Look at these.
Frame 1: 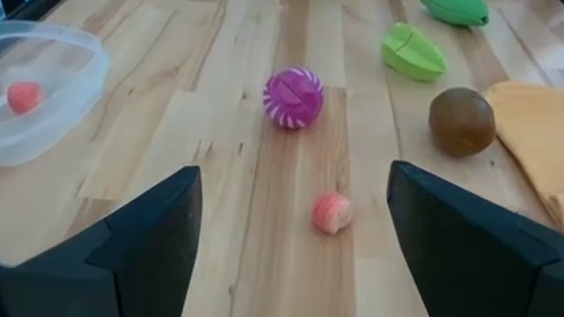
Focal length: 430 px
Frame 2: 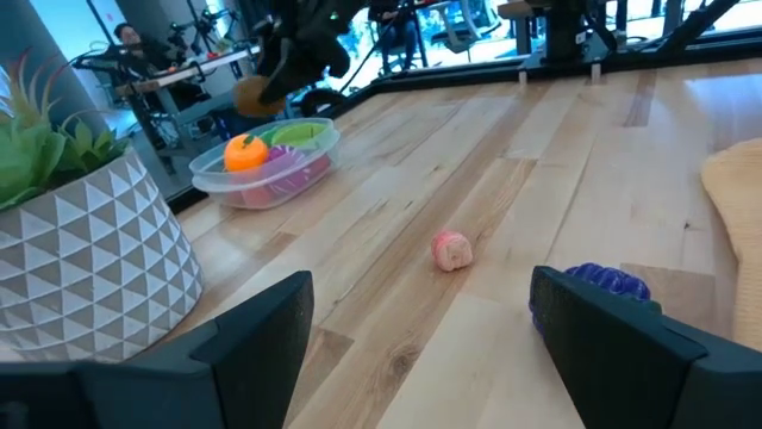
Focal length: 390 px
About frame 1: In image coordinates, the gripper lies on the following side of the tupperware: right.
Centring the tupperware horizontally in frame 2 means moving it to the right.
